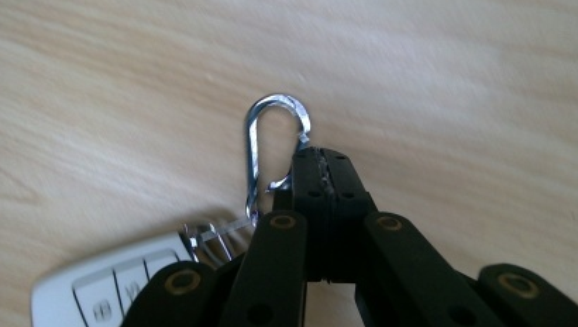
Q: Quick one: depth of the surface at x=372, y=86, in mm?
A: 108 mm
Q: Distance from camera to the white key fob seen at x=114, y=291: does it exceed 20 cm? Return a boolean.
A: False
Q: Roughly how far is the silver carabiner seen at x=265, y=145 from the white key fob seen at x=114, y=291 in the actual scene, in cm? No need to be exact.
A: 7 cm
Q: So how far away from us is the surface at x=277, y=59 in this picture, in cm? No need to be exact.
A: 11 cm
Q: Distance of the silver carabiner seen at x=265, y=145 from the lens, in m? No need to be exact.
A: 0.11 m
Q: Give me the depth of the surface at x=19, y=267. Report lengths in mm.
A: 113 mm
